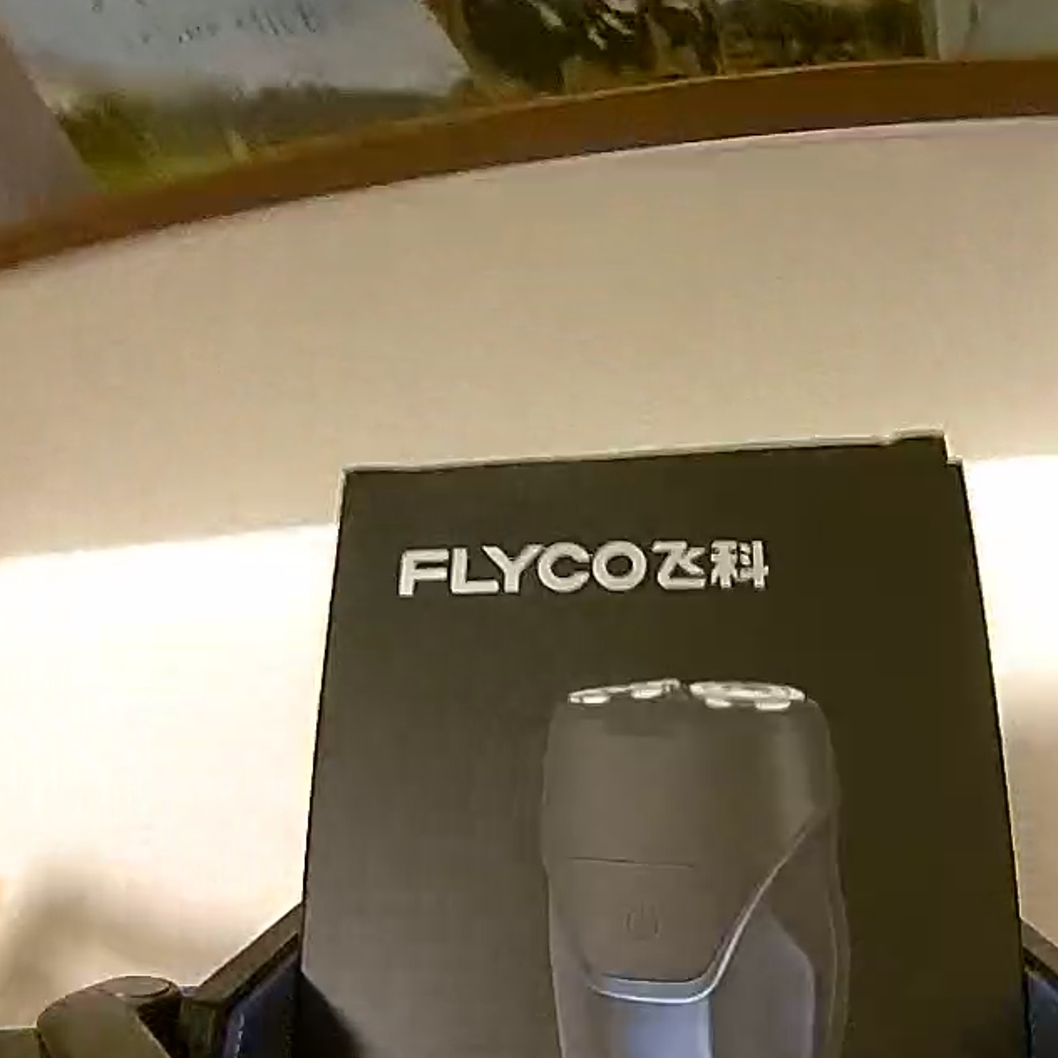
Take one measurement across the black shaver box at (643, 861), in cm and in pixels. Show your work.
True size ≈ 7.1 cm
Edge pixels: (306, 871), (1009, 851)
Size in pixels = sqrt((1009 - 306)^2 + (871 - 851)^2) = 703 px
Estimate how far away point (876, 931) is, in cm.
11.8
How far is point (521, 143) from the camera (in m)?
0.215
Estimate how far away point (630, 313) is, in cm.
25.0
